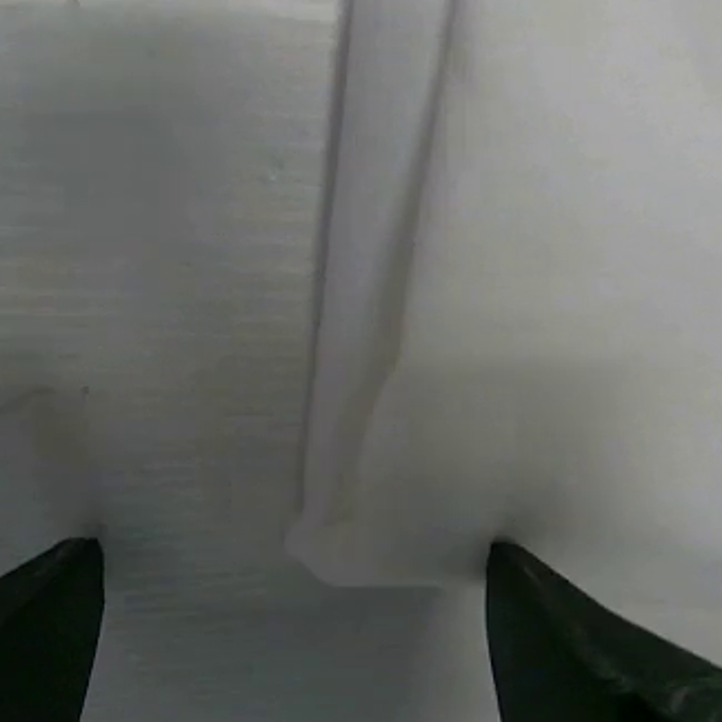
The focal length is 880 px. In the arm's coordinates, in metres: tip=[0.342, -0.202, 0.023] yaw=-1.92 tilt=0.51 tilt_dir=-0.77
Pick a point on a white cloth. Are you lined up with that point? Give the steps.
White cloth: at (705, 334)
Spot straight below the gripper: (281, 538)
Gap right in the image ≈ 0.076 m
Gap up in the image ≈ 0.034 m
Image right, in the arm's axes = (cos(yaw), sin(yaw)) = (cos(-1.92), sin(-1.92)) = (-0.342, -0.940)
Image up, in the arm's axes = (-sin(yaw), cos(yaw)) = (0.940, -0.342)
Move = gap right × image right + gap up × image up = 0.076 × (-0.342, -0.940) + 0.034 × (0.940, -0.342) = (0.006, -0.083) m
Goal = tip + move = (0.342, -0.202) + (0.006, -0.083) = (0.348, -0.285) m
Distance to move = √(0.006² + (-0.083)²) = 0.083 m
Lined up (within 0.02 m)? 0.083 ≥ 0.02, so no
